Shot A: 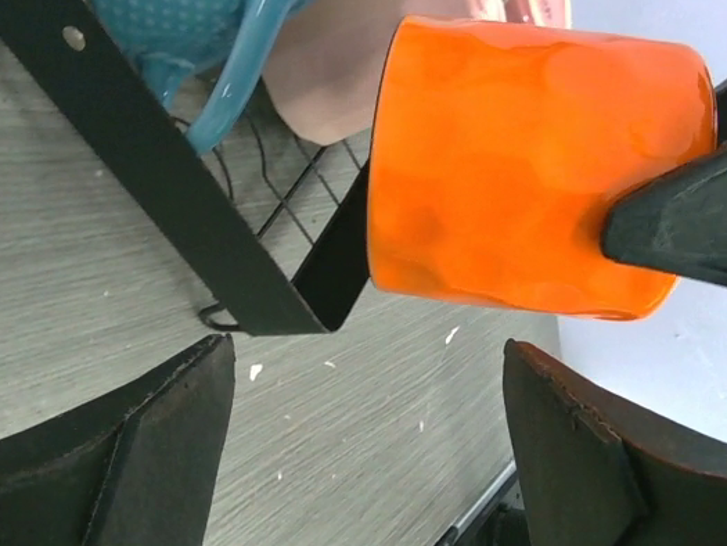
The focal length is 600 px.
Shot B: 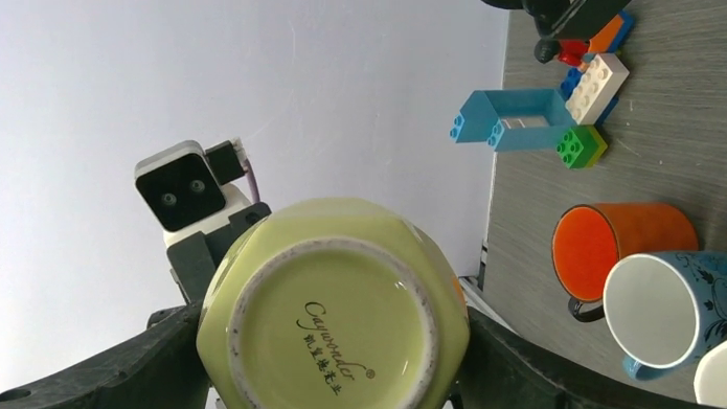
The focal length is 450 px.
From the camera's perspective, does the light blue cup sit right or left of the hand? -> Right
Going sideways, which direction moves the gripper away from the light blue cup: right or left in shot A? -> Right
